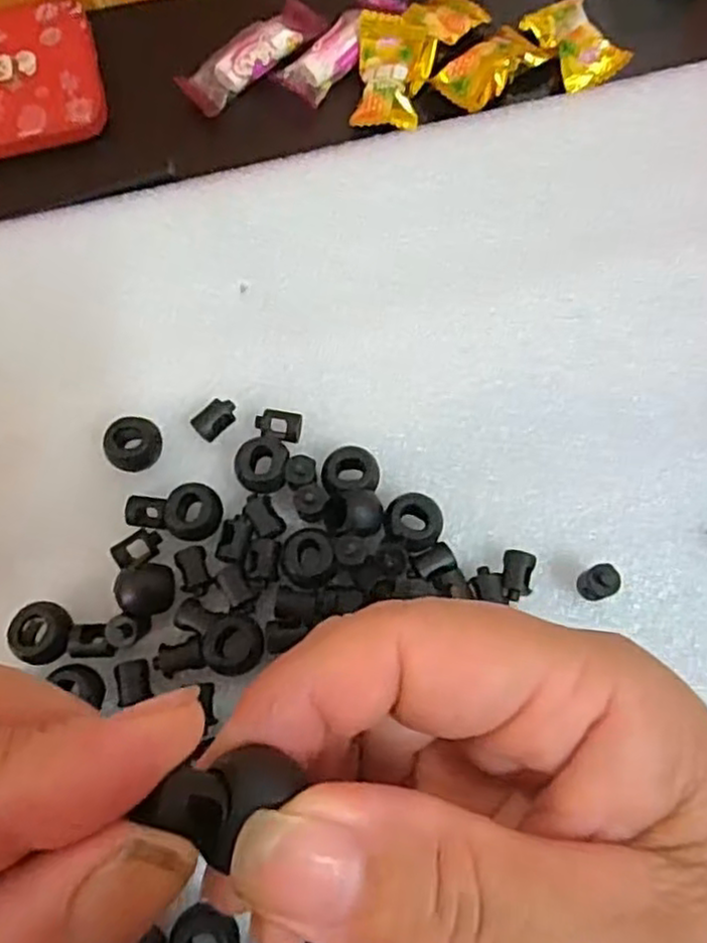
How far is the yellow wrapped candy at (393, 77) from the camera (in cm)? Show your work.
Endpoints: (400, 15), (388, 127)
Actual span ≈ 4.4 cm
Span in the image = √((400 − 388)² + (127 − 15)²) = 113 px
Focal length ≈ 720 px
Depth = focal length × actual span ÷ span in the image = 720 × 4.4 ÷ 113 = 28.0 cm
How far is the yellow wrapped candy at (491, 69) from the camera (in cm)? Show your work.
Endpoints: (445, 98), (527, 38)
Actual span ≈ 4.1 cm
Span in the image = √((527 − 445)² + (98 − 38)²) = 102 px
Depth = focal length × actual span ÷ span in the image = 720 × 4.1 ÷ 102 = 28.9 cm
